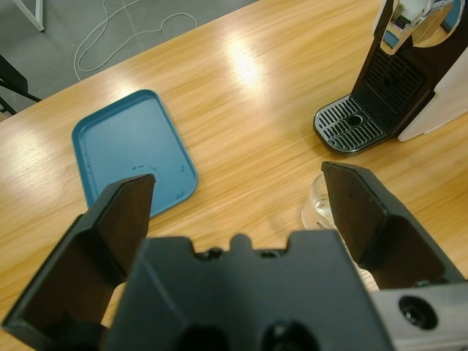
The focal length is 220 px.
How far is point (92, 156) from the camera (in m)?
0.374
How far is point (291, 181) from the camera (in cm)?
31.4
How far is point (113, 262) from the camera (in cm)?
8.1
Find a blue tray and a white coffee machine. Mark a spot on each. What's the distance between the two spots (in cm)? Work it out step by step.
Blue tray: pixel (127, 139), depth ~ 37.5 cm
White coffee machine: pixel (410, 89), depth ~ 23.2 cm
Offset across the image ~ 37.9 cm
Depth offset = 37.5 - 23.2 = 14.3 cm
Straight-line distance = sqrt(offset across the image**2 + depth offset**2) = sqrt(37.9**2 + 14.3**2) = 40.5 cm
